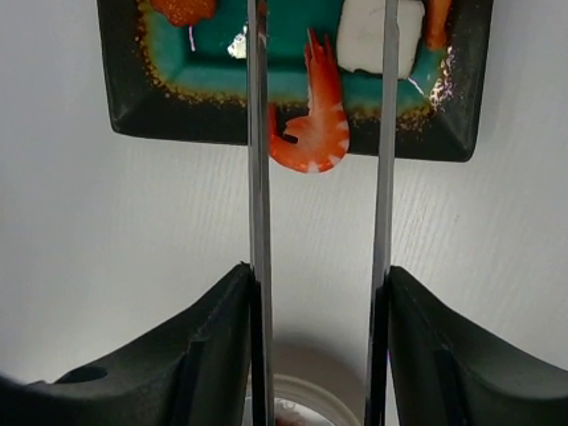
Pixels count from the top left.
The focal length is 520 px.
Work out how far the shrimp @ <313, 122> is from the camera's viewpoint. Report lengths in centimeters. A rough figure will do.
27 cm
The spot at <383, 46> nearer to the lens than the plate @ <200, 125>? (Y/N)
Y
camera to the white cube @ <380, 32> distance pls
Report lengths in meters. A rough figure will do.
0.25 m
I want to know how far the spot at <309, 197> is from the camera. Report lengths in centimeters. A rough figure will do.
32 cm
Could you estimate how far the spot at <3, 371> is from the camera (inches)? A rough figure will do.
18 in
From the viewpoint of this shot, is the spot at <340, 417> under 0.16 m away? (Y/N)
N
